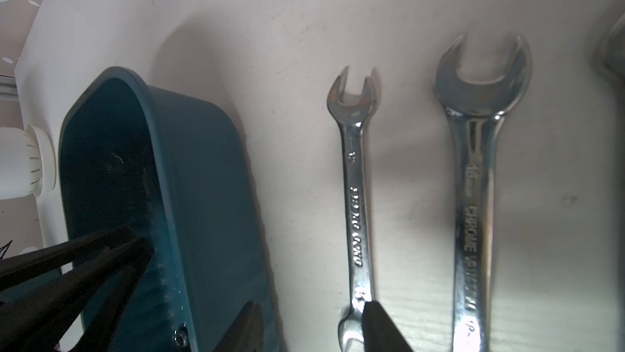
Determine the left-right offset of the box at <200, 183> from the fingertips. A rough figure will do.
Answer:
6 cm left
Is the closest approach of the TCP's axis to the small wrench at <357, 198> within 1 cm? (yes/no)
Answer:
no
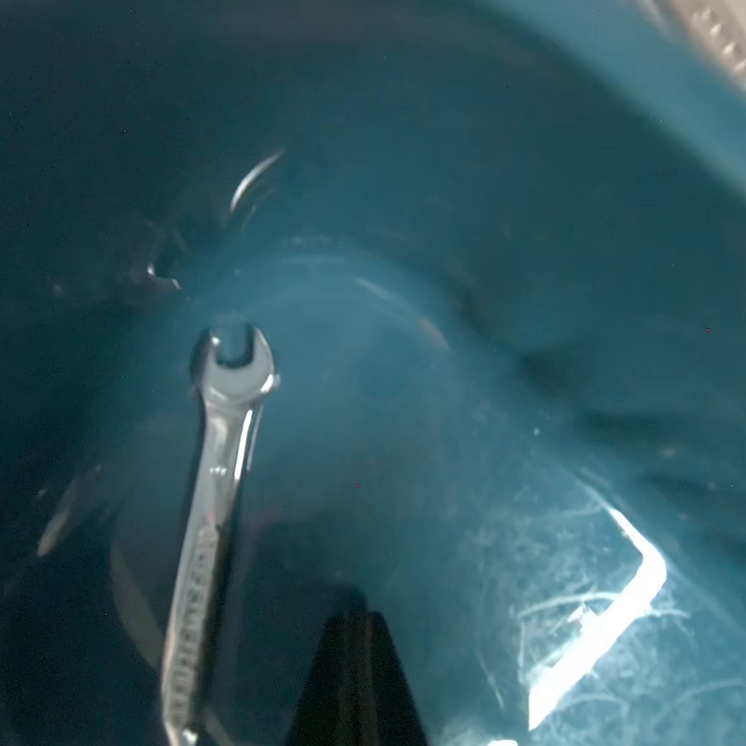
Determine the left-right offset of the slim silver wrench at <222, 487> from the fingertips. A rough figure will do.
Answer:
3 cm left
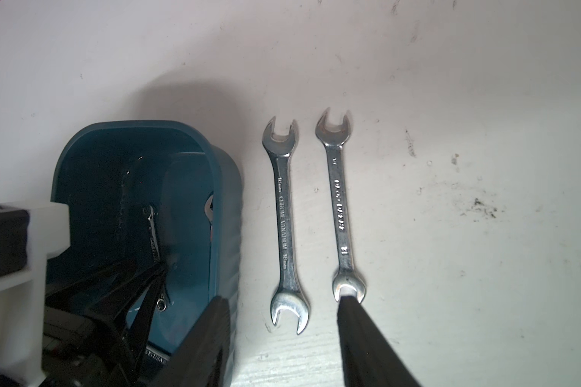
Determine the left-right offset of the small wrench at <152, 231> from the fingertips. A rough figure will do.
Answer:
13 cm left
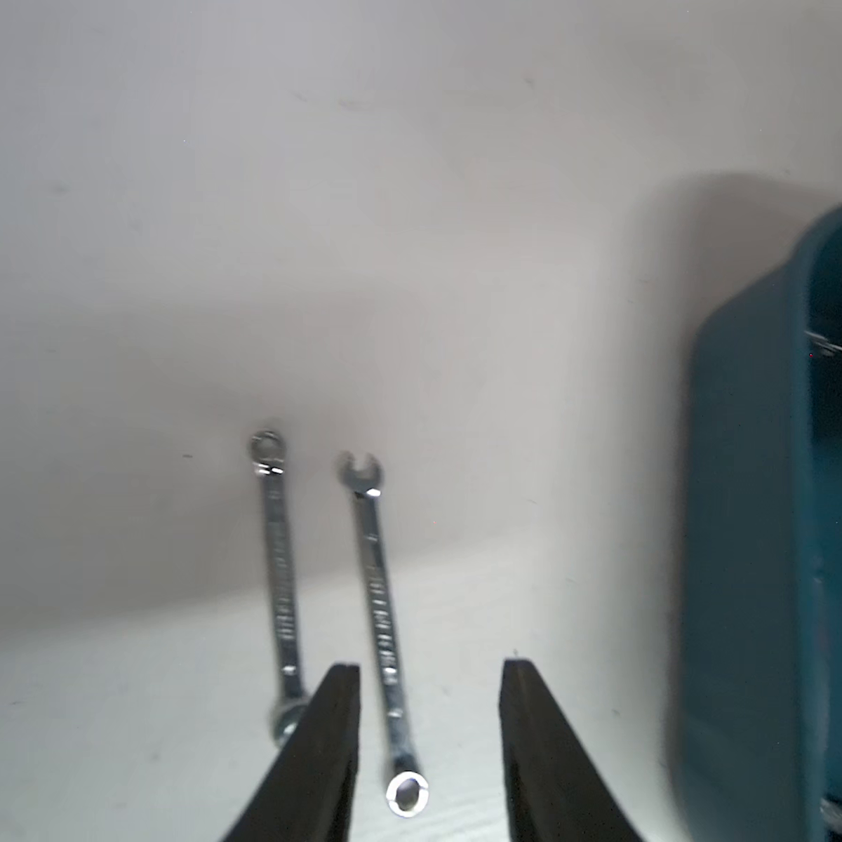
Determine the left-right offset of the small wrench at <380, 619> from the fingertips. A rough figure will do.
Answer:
2 cm left
